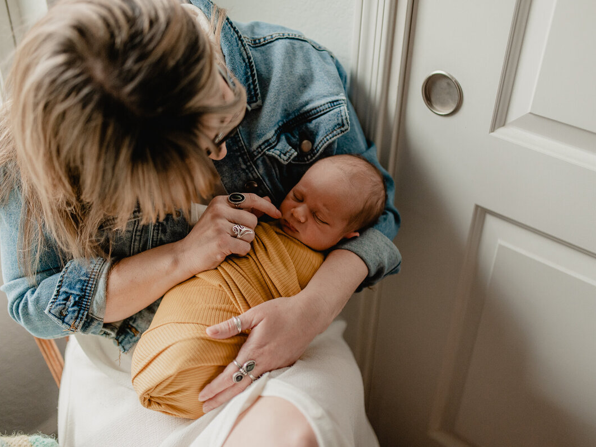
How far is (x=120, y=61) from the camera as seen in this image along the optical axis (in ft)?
1.75

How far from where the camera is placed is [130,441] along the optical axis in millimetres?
834

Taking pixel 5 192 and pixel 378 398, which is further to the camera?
pixel 378 398

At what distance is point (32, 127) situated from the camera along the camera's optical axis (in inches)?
22.0

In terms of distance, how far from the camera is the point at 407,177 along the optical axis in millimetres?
996

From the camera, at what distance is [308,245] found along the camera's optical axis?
3.00ft

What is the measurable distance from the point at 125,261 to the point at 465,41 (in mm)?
640

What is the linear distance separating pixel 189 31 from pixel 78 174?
211 millimetres

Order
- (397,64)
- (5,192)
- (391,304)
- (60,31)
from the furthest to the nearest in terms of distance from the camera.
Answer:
(391,304) → (397,64) → (5,192) → (60,31)

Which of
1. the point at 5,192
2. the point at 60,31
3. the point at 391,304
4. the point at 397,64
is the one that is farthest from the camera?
the point at 391,304

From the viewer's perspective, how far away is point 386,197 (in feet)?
3.04

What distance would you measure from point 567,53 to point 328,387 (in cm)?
59

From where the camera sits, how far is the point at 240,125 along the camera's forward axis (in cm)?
88

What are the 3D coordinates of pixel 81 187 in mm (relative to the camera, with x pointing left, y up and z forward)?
(259, 44, 622)

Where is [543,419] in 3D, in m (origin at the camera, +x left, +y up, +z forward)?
(-0.49, -0.39, 1.00)

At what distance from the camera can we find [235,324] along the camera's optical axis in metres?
0.73

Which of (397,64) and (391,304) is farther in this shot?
(391,304)

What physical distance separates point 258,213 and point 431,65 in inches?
15.2

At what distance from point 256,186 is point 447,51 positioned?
396 millimetres

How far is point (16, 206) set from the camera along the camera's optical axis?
0.76 m

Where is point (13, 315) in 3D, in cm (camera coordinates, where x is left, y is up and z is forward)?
(45, -15, 83)

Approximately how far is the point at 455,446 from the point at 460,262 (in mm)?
508
